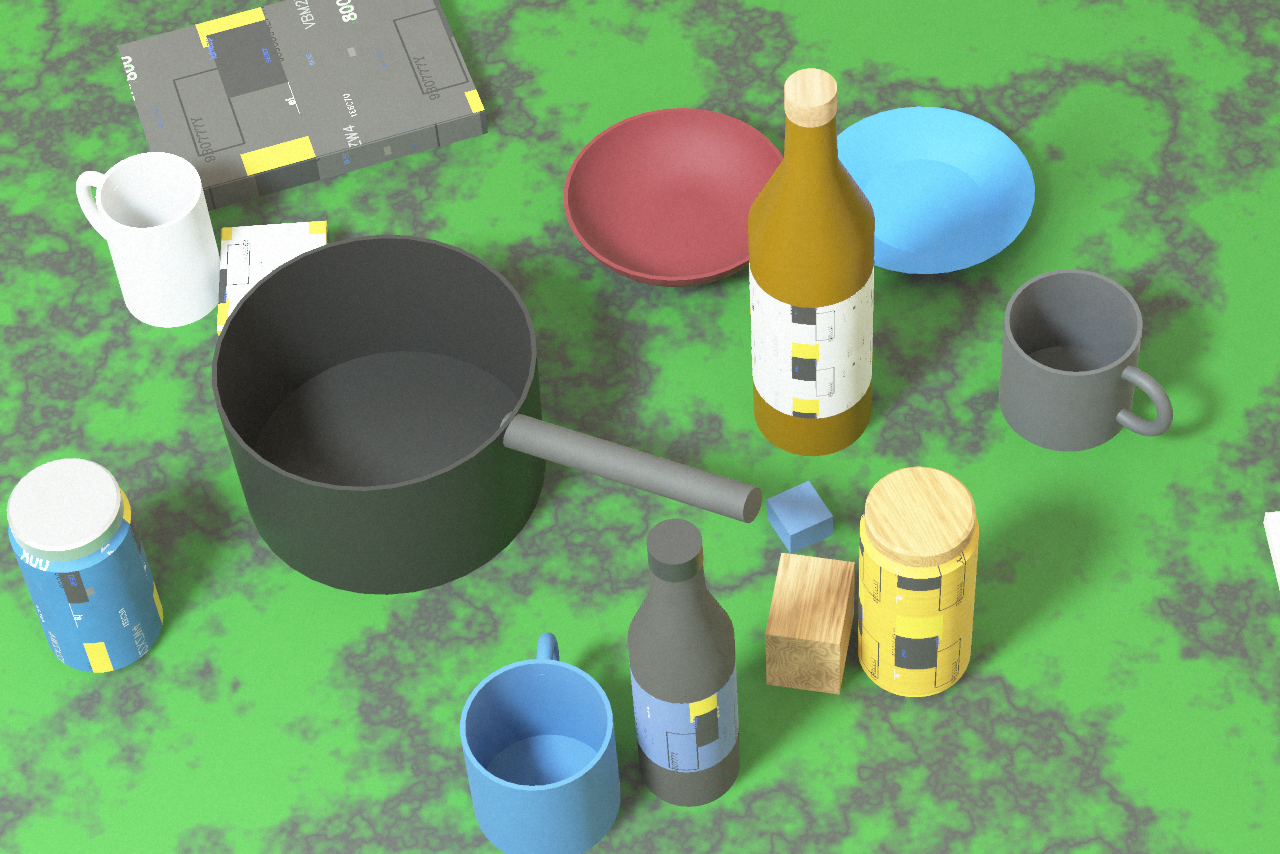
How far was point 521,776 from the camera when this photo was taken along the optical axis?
70.58 inches

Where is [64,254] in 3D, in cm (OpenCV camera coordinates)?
(-39.4, -11.8, 206.3)

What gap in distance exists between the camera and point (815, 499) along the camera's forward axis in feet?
6.181

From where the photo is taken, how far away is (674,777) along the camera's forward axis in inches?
69.07

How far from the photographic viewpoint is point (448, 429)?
195.2cm

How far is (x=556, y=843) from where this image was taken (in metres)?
1.745

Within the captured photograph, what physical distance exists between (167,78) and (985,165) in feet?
1.895

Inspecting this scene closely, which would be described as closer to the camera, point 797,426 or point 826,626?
point 826,626

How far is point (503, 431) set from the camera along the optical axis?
5.940 ft

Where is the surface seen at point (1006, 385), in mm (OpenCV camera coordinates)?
(233, -26, 1914)

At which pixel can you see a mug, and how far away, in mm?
[1075,341], 1962 mm

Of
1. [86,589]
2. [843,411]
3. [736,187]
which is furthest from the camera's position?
[736,187]

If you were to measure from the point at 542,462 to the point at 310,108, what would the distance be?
0.352m

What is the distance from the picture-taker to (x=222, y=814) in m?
1.792

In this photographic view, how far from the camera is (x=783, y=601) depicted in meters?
1.796

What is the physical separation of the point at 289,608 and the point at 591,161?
0.388 meters

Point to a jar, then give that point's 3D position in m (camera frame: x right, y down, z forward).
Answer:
[84,565], at (-0.325, 0.081, 1.763)

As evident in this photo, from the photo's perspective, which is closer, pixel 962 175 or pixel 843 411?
pixel 843 411

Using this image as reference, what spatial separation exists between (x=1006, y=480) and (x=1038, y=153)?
280 millimetres
